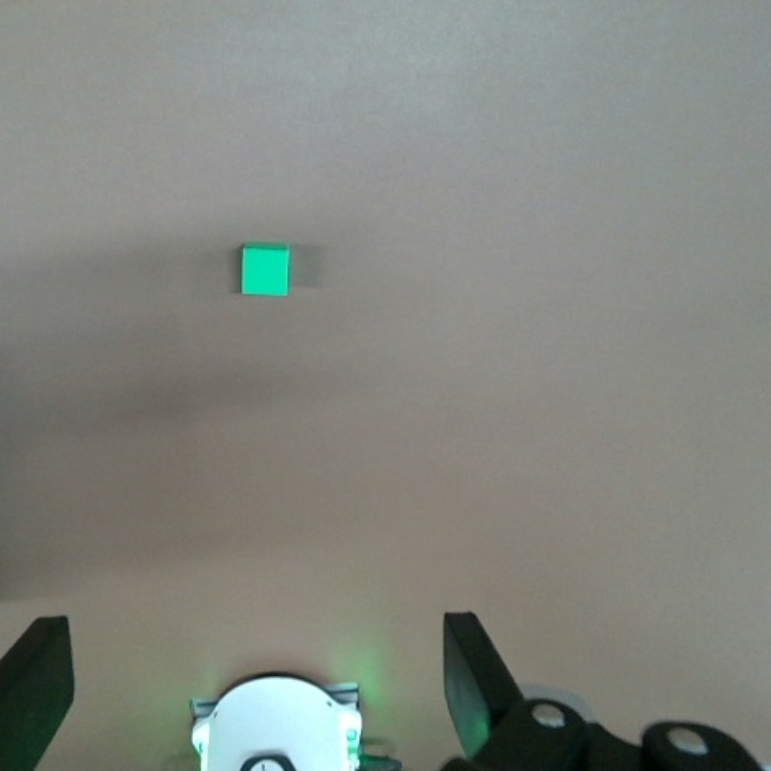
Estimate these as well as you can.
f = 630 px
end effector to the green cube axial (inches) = 13.3
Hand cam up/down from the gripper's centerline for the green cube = up
